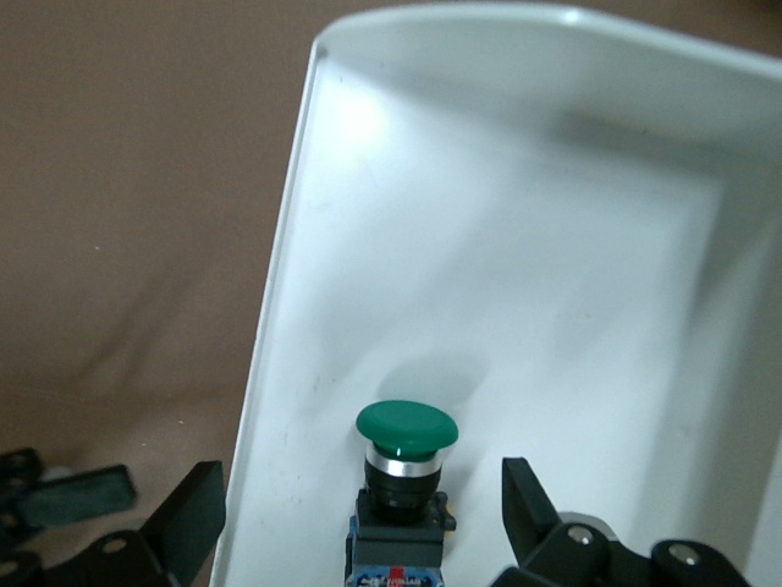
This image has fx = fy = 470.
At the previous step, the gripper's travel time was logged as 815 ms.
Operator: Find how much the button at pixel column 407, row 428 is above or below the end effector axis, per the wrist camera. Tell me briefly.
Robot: Just 1 cm up.
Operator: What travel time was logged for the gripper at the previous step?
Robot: The logged travel time was 815 ms.
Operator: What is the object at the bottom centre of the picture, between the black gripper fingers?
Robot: It is a push button with a green mushroom-shaped cap.
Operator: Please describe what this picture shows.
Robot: The picture shows a green mushroom-shaped push button between black gripper fingers, with a white bin behind it on a brown surface.
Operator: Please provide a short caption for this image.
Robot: Green push button and white bin
